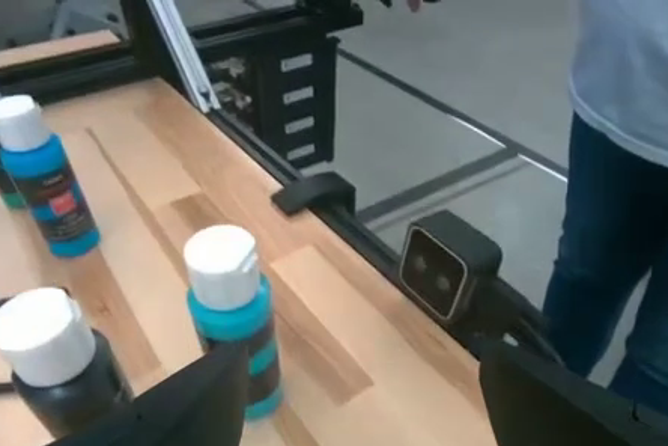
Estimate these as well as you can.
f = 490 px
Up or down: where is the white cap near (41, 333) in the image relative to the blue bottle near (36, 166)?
down

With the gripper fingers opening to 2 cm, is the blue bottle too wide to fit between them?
yes

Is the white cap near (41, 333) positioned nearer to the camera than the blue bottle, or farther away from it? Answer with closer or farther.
closer

